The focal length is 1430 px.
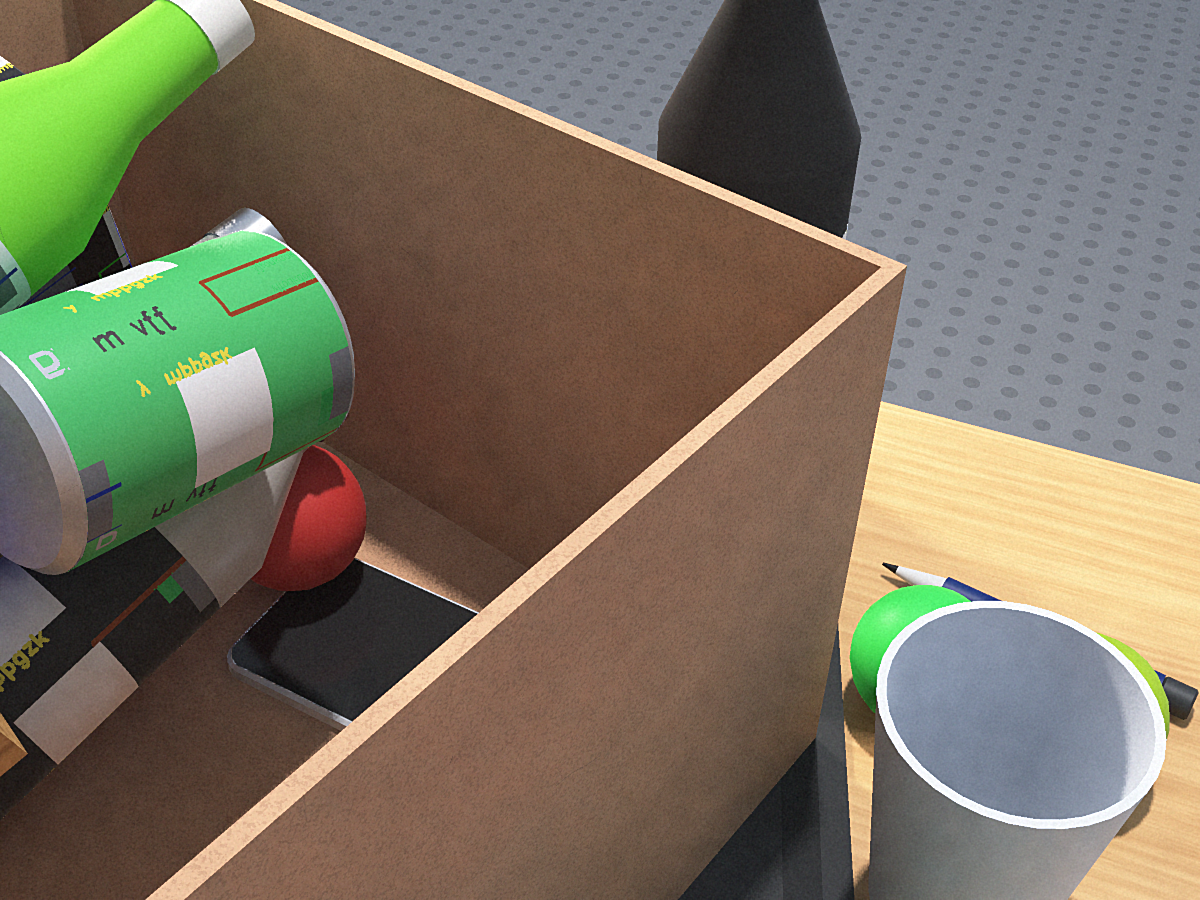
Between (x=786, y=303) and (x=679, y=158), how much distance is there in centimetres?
10.7

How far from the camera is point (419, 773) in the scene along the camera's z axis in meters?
0.305

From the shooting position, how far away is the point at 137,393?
15.61 inches

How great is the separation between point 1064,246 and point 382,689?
1704 millimetres

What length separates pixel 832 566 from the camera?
0.475 metres

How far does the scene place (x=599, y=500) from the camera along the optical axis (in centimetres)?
55.4

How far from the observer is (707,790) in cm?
47.3

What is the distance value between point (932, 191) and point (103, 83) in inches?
72.24

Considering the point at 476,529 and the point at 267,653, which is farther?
the point at 476,529

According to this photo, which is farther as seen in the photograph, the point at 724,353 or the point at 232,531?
the point at 232,531

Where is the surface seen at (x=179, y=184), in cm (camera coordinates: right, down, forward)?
(-18.6, -11.7, 63.2)

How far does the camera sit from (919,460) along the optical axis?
67.7 cm

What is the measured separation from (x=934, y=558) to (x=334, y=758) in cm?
40.4

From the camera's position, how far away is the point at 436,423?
1.967 ft

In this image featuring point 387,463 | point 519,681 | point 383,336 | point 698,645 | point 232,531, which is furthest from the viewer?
point 387,463

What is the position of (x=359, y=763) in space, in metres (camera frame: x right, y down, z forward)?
(-0.048, 0.062, 0.283)

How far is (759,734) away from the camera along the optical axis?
492mm

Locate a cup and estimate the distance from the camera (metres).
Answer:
(1005, 748), 0.496 metres
